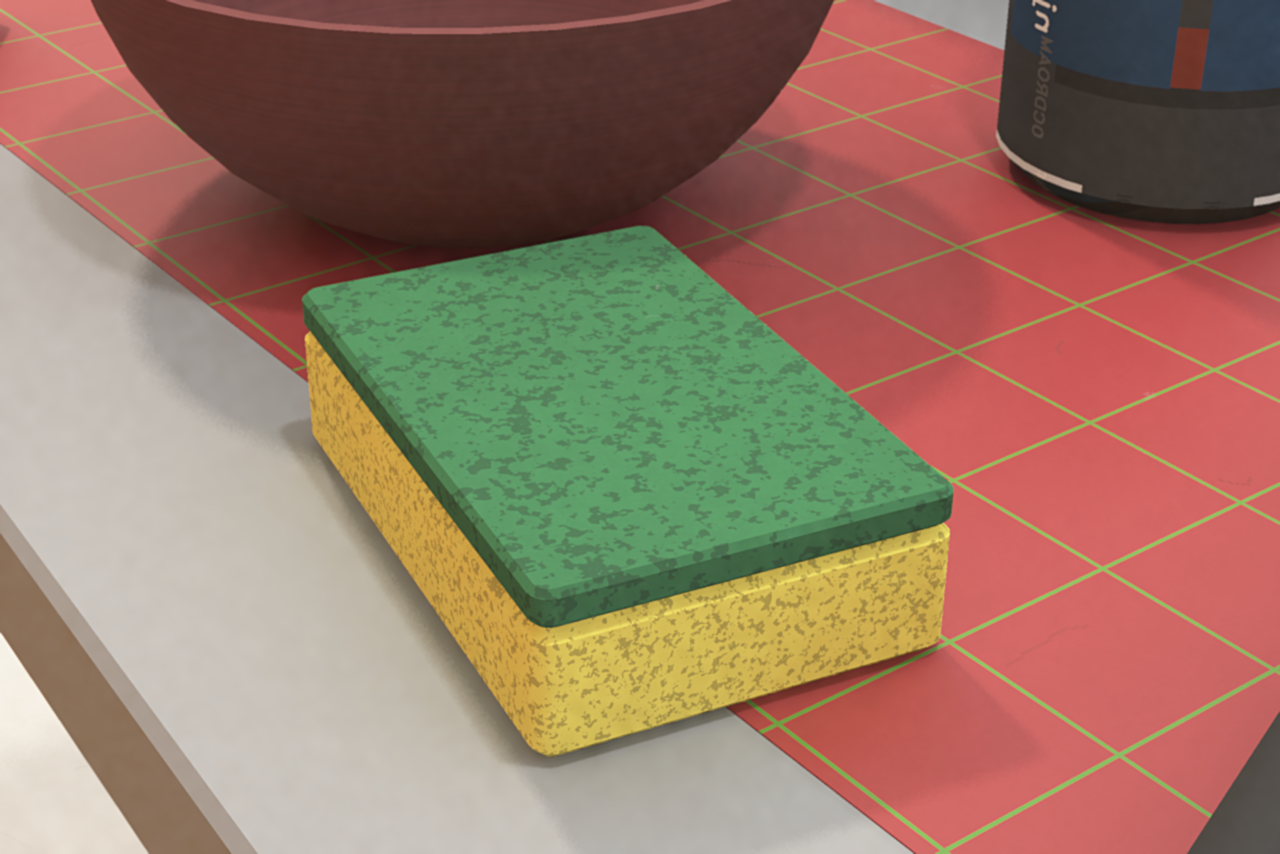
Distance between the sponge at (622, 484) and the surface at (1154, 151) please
about 0.179m
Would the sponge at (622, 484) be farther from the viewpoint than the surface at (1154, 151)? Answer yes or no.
no
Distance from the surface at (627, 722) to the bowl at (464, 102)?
about 0.128m
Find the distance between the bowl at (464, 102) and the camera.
about 0.365m
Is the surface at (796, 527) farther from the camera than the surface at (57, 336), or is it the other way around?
the surface at (57, 336)
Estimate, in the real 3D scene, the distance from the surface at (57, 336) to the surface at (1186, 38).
about 0.221m
